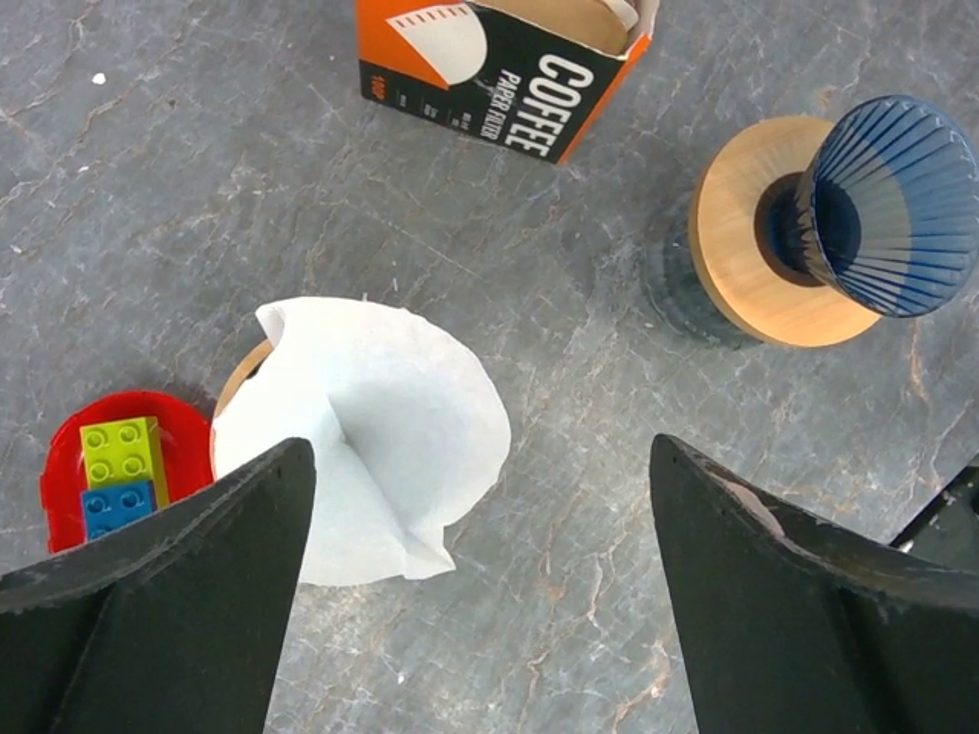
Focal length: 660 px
How far are the gripper fingertips from the round wooden collar at (776, 302)?

The straight-line distance between the gripper tips and the round wooden collar at (776, 302) is 23.8 centimetres.

In the direction the gripper is pointing, how far off is the torn orange box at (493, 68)?

To be level with the torn orange box, the gripper must still advance 25.2 centimetres.

Looking at the image, how far left or right of the fingertips is the torn orange box?

The arm's lateral step to align the jaws with the torn orange box is 0.6 centimetres right.

